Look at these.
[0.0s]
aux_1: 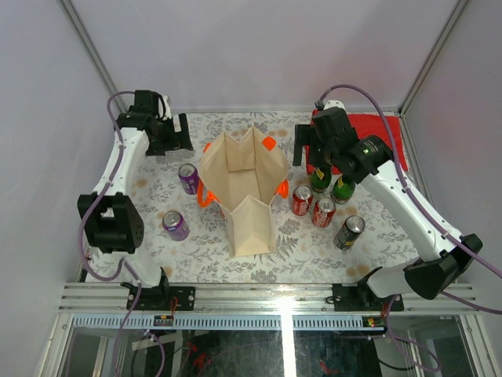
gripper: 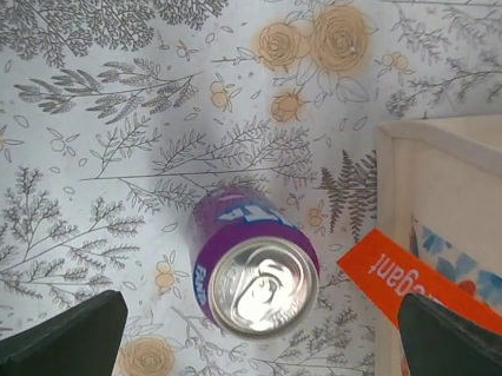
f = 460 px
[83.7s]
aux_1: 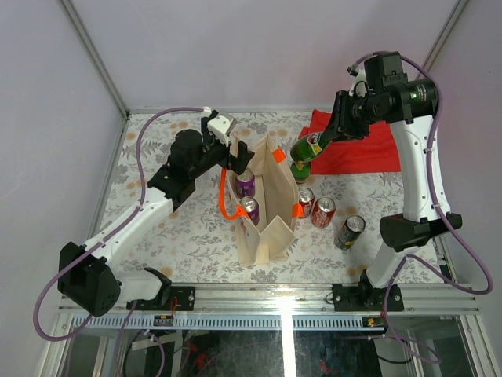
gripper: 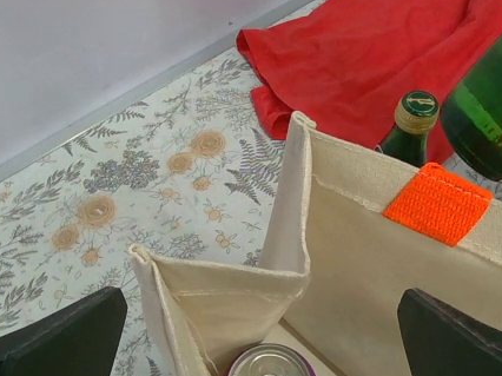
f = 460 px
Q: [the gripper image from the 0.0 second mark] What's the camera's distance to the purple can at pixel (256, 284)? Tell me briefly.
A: It's 22 cm away.
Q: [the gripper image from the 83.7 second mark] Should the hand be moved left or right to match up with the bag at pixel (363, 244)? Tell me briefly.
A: From what I can see, right.
